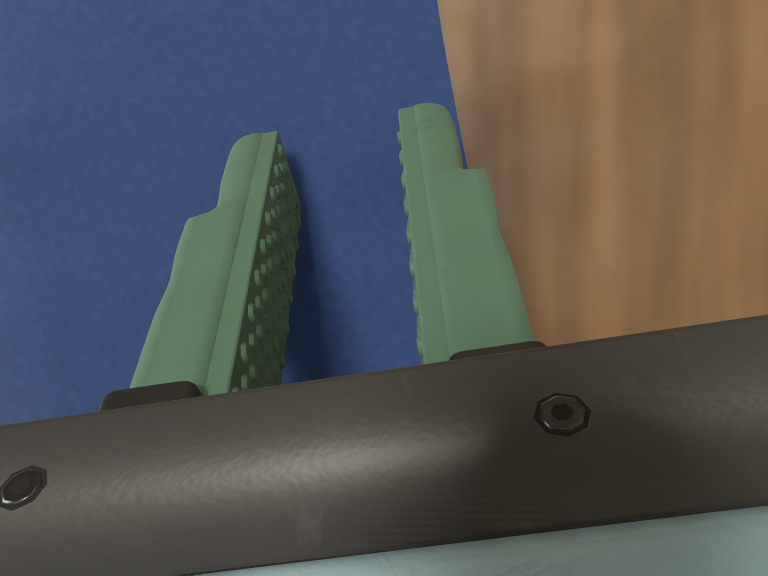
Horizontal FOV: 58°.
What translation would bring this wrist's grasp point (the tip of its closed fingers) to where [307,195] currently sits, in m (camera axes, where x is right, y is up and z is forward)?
(-0.010, -0.007, 0.008)

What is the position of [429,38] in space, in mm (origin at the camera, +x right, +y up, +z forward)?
(10, 55, 152)

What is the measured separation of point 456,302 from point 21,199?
4.71 inches

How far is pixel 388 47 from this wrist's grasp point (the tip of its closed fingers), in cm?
2.7

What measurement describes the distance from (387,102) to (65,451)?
0.356ft

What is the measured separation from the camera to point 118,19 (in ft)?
0.512

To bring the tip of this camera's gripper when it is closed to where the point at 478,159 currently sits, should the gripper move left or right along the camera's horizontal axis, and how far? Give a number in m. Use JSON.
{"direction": "right", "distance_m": 0.029}

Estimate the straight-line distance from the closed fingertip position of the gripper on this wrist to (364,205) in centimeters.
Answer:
1.2

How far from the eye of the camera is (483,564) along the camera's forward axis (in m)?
0.051

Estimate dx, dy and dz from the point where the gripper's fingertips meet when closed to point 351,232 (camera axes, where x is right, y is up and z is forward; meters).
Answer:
(0.001, -0.015, 0.007)

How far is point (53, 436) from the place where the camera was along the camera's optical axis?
0.069 m

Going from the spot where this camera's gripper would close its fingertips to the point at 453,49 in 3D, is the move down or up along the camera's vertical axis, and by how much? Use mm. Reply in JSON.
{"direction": "up", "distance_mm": 25}

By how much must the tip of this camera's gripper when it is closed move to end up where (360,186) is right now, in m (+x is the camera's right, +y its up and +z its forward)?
(0.003, -0.005, 0.006)

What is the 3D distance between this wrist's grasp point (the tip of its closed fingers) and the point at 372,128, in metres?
0.011

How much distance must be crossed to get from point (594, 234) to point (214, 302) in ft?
0.297

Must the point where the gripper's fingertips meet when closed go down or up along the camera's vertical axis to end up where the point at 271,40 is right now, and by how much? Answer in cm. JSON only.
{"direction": "up", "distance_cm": 2.8}

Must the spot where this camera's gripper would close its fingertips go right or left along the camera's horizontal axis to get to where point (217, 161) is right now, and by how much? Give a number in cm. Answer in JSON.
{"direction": "left", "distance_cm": 3.0}

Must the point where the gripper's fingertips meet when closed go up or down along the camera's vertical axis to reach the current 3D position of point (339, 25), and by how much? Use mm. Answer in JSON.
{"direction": "up", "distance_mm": 30}

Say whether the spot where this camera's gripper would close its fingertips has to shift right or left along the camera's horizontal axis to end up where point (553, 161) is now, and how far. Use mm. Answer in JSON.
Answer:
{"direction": "right", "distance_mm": 46}

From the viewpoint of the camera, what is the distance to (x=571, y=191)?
0.154 meters
